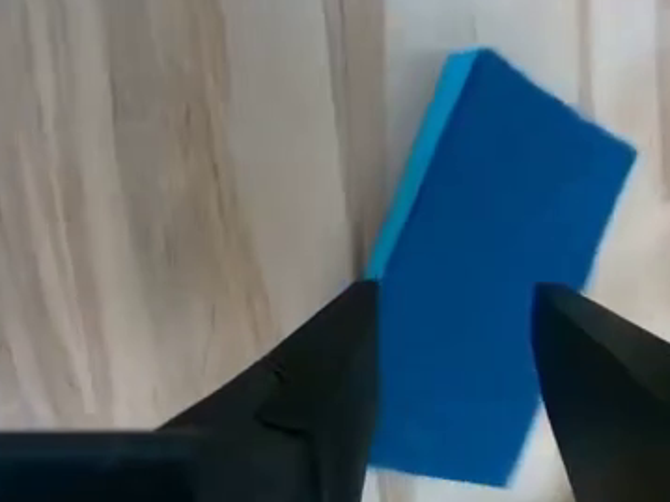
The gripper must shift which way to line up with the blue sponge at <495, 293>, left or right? right
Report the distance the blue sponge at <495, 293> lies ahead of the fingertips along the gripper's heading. 0.039 m
